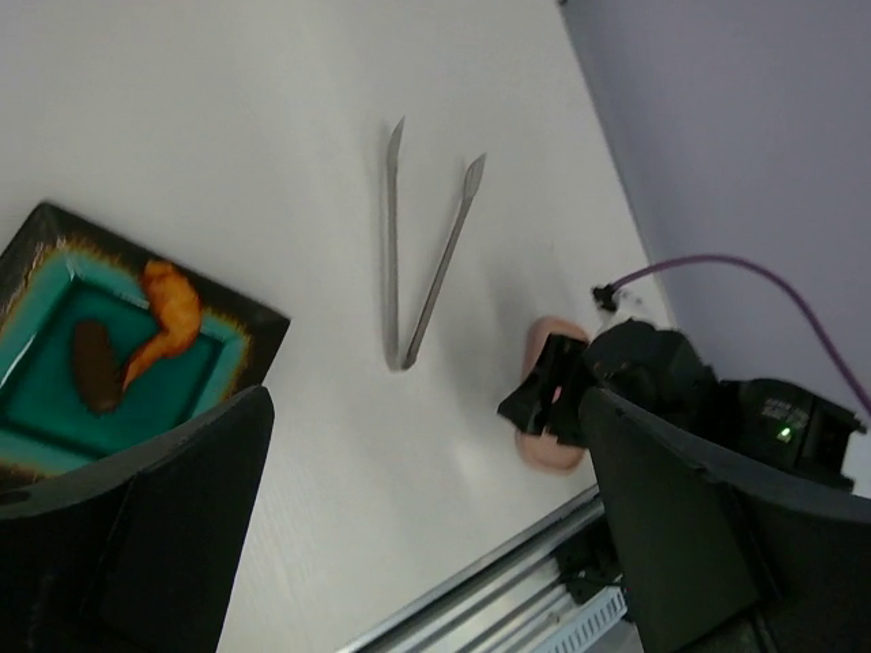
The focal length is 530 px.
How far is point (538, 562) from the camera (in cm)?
58.8
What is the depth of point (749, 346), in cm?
76.6
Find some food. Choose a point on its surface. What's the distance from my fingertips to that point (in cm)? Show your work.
Where the fingertips would meet: at (430, 400), depth ≈ 14.9 cm
Food: at (95, 361), depth ≈ 38.9 cm
Forward = object depth − fingertip depth = 38.9 − 14.9 = 24.0 cm
Right of the fingertips ≈ -25.1 cm
Down from the fingertips ≈ 0.3 cm
Straight-line distance = √(forward² + right² + down²) = √(24.0² + (-25.1)² + 0.3²) = 34.7 cm
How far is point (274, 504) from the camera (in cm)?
46.3
